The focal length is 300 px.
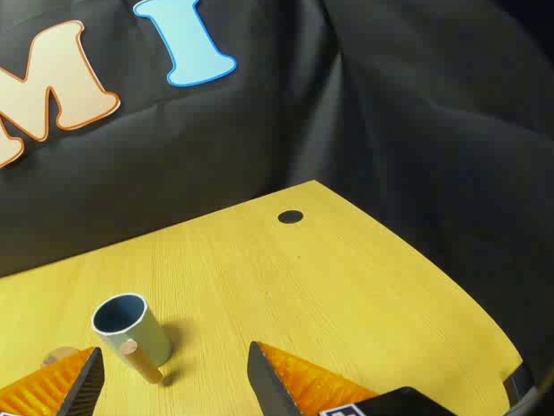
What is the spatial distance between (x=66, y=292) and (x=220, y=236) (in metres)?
0.333

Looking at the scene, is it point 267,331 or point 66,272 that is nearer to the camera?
point 267,331

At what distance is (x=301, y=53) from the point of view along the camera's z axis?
65.8cm

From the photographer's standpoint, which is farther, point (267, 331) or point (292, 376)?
point (267, 331)

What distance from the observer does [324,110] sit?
71.9 cm

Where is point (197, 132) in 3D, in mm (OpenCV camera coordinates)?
(-168, -195, 619)

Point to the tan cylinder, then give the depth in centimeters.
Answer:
(141, 358), 21.1 centimeters

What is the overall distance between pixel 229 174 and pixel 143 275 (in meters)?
0.340

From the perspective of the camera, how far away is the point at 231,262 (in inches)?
18.37

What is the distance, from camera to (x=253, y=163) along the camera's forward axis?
69.9cm

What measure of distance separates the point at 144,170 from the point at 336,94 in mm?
538

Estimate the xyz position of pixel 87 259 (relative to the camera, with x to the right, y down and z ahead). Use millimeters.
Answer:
(-422, 132, 544)

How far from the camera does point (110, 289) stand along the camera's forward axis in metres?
0.423

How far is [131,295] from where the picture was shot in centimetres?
28.4

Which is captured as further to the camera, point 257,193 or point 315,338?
point 257,193

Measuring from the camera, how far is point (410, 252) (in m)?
0.406

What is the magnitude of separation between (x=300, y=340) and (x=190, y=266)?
0.834 ft

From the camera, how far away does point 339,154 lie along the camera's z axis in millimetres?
769
